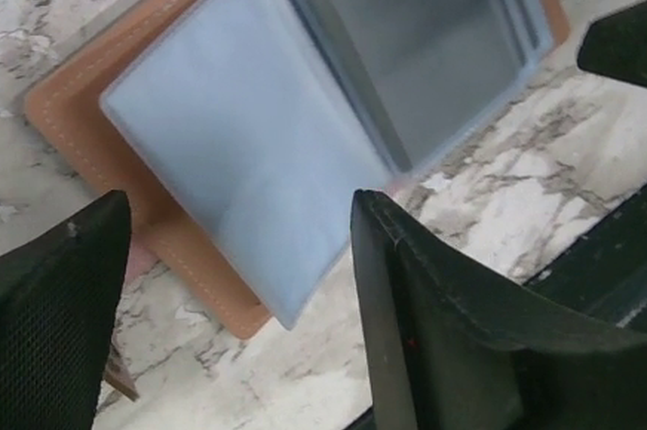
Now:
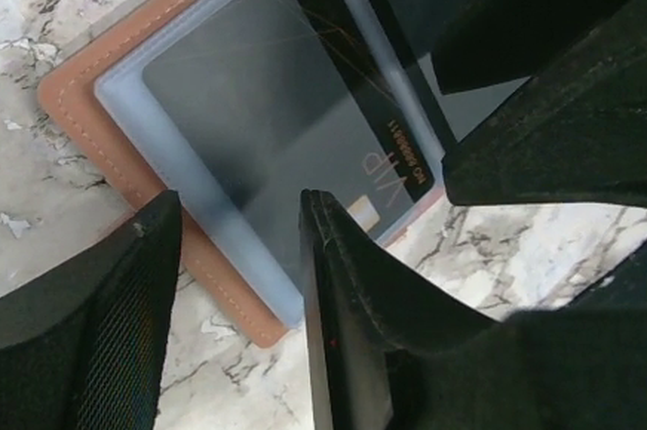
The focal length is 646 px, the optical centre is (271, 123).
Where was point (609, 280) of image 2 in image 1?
[546, 274]
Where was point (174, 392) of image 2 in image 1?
[149, 376]
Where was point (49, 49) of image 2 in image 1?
[43, 41]
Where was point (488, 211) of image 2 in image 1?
[441, 206]
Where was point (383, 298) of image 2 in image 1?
on the gripper
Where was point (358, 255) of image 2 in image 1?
on the gripper
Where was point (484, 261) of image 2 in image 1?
hidden
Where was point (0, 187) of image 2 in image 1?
out of view
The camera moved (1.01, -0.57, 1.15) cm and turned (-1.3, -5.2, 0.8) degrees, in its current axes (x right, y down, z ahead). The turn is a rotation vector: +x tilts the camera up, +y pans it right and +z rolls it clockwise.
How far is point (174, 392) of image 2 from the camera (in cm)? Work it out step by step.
In image 1: (149, 376)
Lens distortion: small
Without the rotation = (149, 376) rotated by (1.3, 5.2, -0.8) degrees = (213, 357)
Shift in x = 213 - 174 = 39 px
Pixels from centre = 213 - 271 = -58 px
Depth = (focal length * move right - pixels from centre * move ahead) / shift = (646 * 1.01 - (-58) * 1.15) / 39 = (652.46 - (-66.7)) / 39 = 719.16 / 39 = 18.4 cm
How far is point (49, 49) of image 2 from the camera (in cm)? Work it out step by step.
In image 1: (43, 41)
Lens distortion: small
Without the rotation = (43, 41) rotated by (1.3, 5.2, -0.8) degrees = (105, 31)
Shift in x = 105 - 49 = 56 px
Pixels from centre = 105 - 271 = -166 px
Depth = (focal length * move right - pixels from centre * move ahead) / shift = (646 * 1.01 - (-166) * 1.15) / 56 = (652.46 - (-190.9)) / 56 = 843.36 / 56 = 15.1 cm
